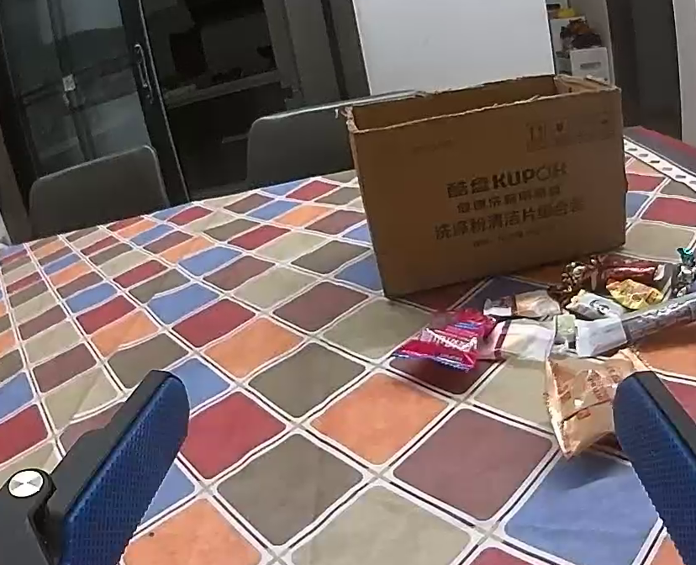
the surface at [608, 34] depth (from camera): 302.1 centimetres.
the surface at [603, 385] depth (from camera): 24.7 centimetres.
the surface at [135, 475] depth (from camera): 8.8 centimetres.
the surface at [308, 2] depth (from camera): 150.9 centimetres.
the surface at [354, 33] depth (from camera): 142.1 centimetres.
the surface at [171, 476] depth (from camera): 31.2 centimetres.
